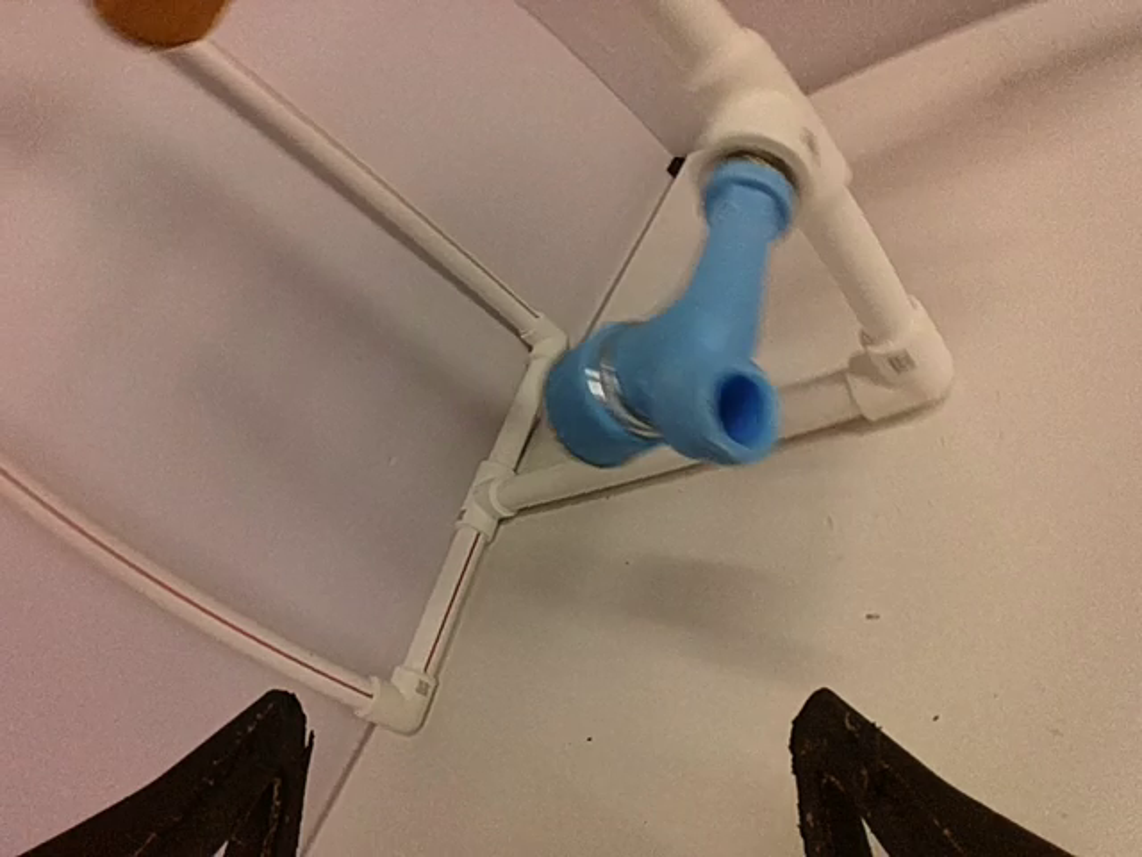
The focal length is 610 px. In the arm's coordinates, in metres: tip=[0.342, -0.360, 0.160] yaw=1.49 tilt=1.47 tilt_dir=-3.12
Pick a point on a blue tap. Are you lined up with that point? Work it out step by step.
Blue tap: at (670, 384)
Going straight down, the gripper lands at: (885, 837)
Offset right in the picture ≈ 0.038 m, after correcting for the viewing angle (in raw pixels, the point is left of the landing spot)
Offset up in the picture ≈ 0.058 m
Picture right, in the arm's axes = (cos(yaw), sin(yaw)) = (cos(1.49), sin(1.49)) = (0.081, 0.997)
Picture up, in the arm's axes = (-sin(yaw), cos(yaw)) = (-0.997, 0.081)
Move = offset right × picture right + offset up × picture up = 0.038 × (0.081, 0.997) + 0.058 × (-0.997, 0.081) = (-0.055, 0.043) m
Goal = tip + move = (0.342, -0.360) + (-0.055, 0.043) = (0.287, -0.317) m
Distance to move = √((-0.055)² + 0.043²) = 0.070 m
Lined up (within 0.02 m)? 0.070 ≥ 0.02, so no
